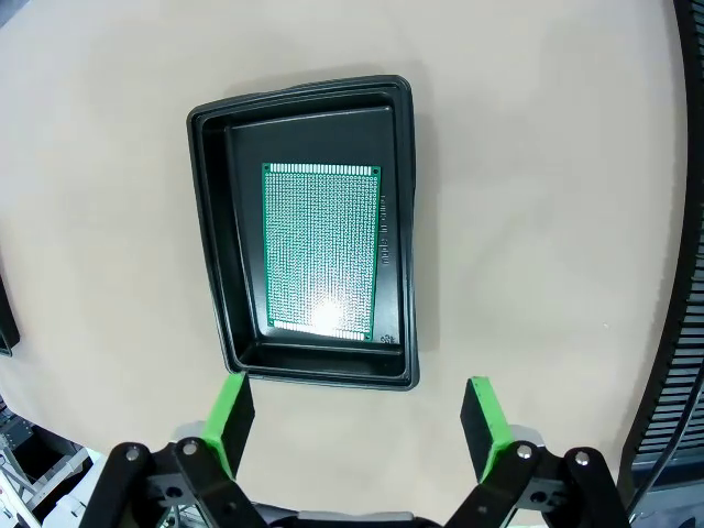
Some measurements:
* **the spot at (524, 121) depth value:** 21 centimetres
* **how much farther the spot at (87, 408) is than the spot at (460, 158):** 18 centimetres
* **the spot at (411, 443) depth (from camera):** 30 centimetres
